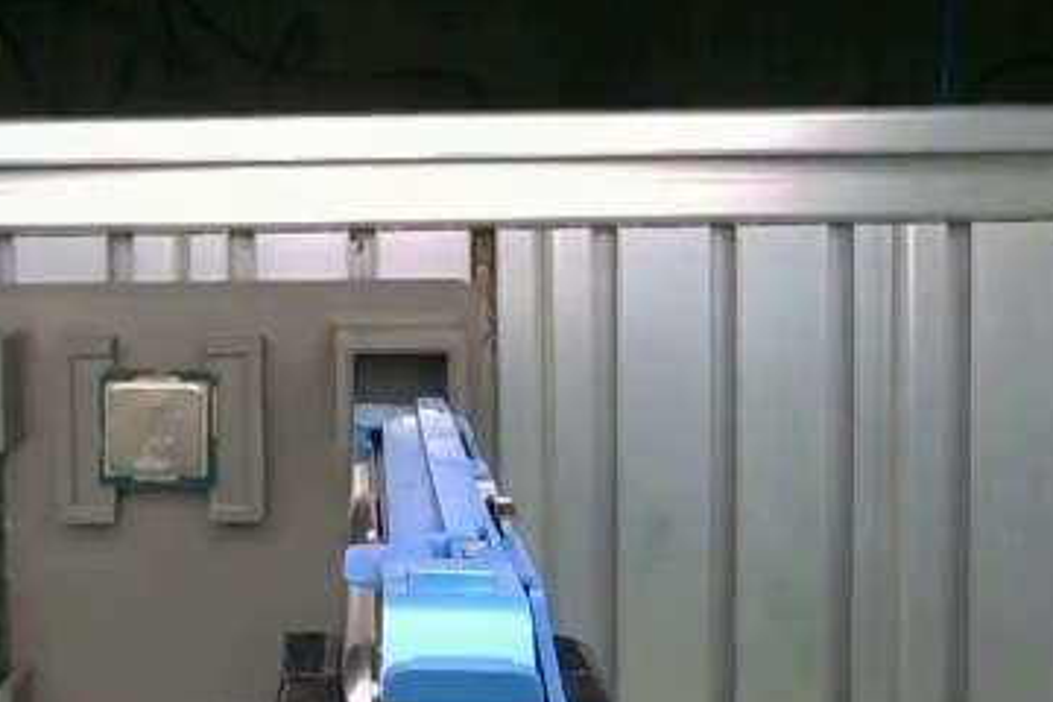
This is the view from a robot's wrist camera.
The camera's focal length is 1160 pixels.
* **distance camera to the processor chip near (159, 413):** 36.2cm
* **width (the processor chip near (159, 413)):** 3.5cm
